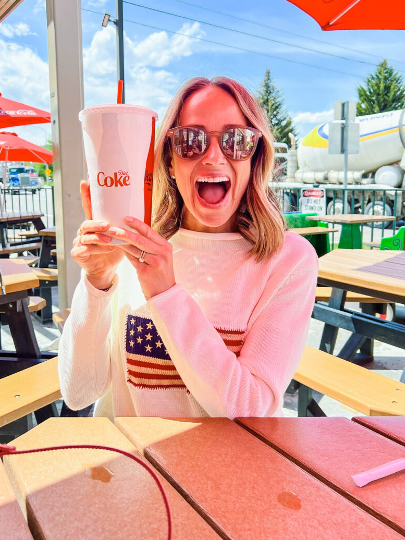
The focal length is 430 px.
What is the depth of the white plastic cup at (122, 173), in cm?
82.1
